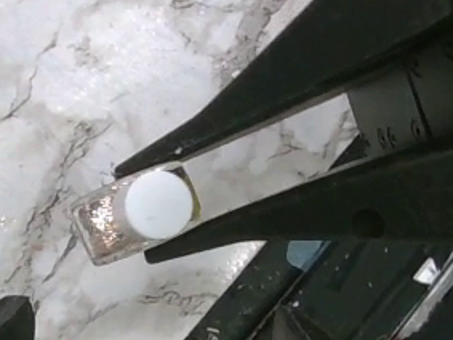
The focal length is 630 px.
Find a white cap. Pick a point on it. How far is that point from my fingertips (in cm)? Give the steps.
Where the fingertips would meet: pixel (146, 321), depth ≈ 14.9 cm
White cap: pixel (157, 201), depth ≈ 13.9 cm
Forward = object depth - fingertip depth = 13.9 - 14.9 = -1.0 cm
Right of the fingertips ≈ 0.3 cm
Down from the fingertips ≈ -2.8 cm
Distance = √(forward² + right² + down²) = √((-1.0)² + 0.3² + (-2.8)²) = 3.0 cm
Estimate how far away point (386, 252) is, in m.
0.360
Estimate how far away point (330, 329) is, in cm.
35.4
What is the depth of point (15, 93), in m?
0.327
